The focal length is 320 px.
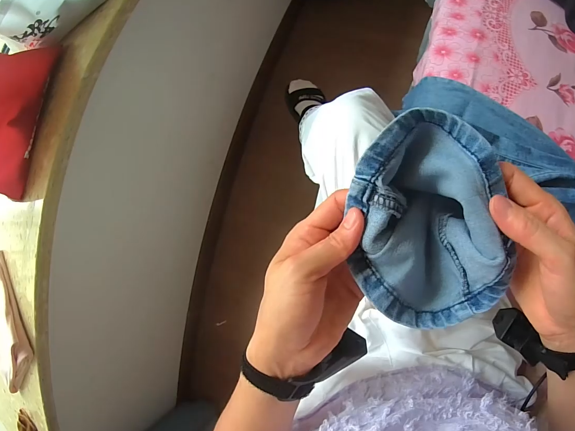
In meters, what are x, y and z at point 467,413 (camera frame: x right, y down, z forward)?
(0.158, 0.174, 0.214)

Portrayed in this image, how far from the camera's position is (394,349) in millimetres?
351

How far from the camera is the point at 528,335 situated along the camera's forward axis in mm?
205

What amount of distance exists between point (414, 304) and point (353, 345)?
69 mm

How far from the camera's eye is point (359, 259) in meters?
0.232

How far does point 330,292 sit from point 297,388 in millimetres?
84

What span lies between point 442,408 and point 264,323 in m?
0.181

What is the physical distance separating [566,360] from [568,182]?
0.334 m

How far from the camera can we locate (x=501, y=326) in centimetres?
23.3

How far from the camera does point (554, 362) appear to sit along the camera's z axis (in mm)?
168

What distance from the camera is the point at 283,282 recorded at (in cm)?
20.9

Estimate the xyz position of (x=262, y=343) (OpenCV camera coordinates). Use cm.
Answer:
(-1.9, 9.1, 21.8)

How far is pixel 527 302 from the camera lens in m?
0.187

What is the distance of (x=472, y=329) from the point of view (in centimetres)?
30.0

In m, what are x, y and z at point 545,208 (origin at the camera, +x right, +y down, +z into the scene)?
(0.172, -0.012, 0.166)

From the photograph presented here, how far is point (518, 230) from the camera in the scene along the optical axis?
0.157m
